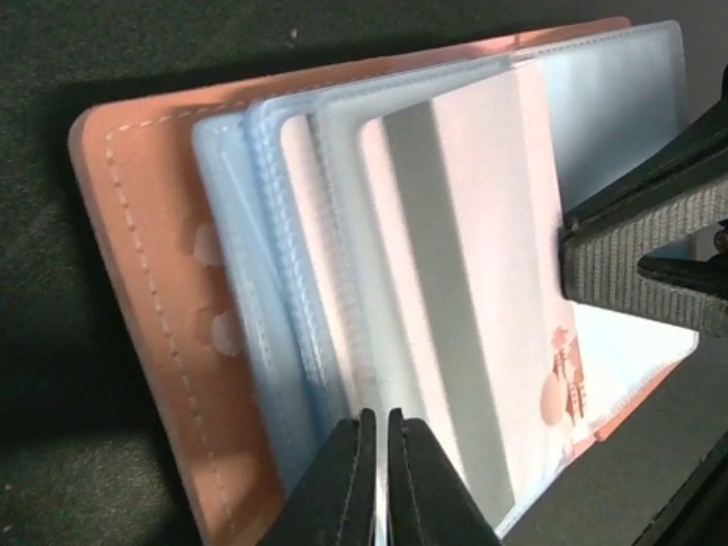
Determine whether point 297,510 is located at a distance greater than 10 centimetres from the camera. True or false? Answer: false
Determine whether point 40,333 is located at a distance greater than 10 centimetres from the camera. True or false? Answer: false
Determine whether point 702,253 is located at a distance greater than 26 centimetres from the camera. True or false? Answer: false
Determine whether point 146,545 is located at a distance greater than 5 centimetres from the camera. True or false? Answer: true
